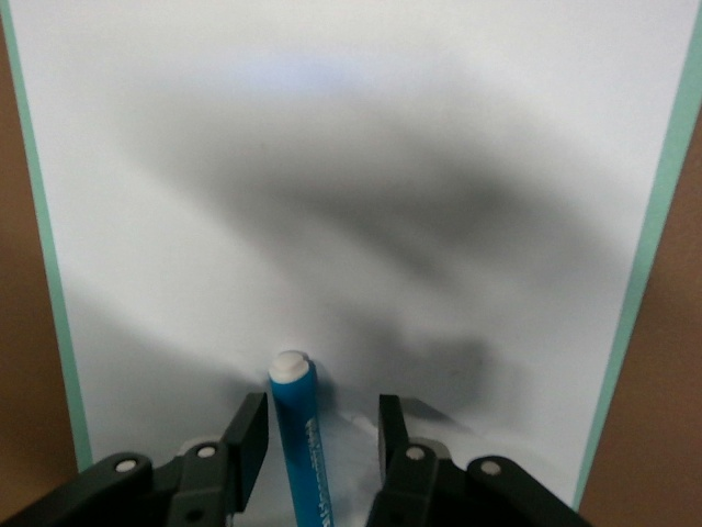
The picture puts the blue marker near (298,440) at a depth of 16.3 centimetres.
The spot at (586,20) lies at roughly 12.1 centimetres from the camera.
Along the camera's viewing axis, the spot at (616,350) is 14.9 centimetres out.
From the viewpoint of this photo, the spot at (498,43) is 12.6 centimetres away.
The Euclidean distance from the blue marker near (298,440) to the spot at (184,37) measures 14.8 centimetres.
